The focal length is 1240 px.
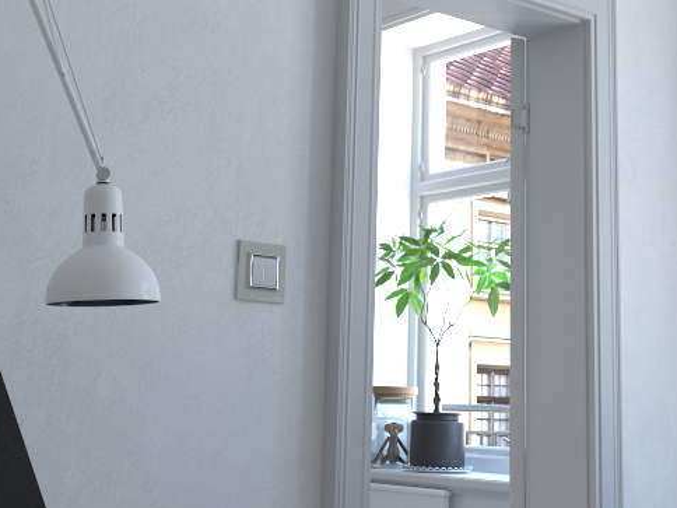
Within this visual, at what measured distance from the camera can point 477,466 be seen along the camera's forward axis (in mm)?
5177

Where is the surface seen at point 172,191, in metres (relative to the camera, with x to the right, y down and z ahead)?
(-0.35, -0.13, 2.59)

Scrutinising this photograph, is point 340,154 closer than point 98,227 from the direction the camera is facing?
No

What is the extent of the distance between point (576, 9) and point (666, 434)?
122 centimetres

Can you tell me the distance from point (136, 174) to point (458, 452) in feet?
9.14

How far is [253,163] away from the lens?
8.94 feet

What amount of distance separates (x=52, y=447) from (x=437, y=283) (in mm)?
3323

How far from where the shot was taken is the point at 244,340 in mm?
2674

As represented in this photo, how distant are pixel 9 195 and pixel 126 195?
0.82 ft

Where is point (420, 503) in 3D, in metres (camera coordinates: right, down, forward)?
(0.32, 0.95, 4.86)

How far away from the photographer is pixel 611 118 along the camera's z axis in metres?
3.41

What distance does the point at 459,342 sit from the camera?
5.41 metres

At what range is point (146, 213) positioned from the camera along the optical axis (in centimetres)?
255

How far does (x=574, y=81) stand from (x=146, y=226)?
143 cm

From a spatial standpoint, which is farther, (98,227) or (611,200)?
(611,200)

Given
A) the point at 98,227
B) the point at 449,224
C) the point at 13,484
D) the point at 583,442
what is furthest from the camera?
the point at 449,224

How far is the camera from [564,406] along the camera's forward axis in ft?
11.0

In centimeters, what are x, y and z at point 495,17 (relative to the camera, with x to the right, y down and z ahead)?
(43, -65, 338)

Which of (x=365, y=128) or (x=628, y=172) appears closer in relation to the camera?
(x=365, y=128)

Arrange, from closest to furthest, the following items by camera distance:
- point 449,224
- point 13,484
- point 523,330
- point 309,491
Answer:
point 13,484 → point 309,491 → point 523,330 → point 449,224

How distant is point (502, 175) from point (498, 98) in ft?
1.22

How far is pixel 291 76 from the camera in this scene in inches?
110

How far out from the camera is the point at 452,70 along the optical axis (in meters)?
5.61
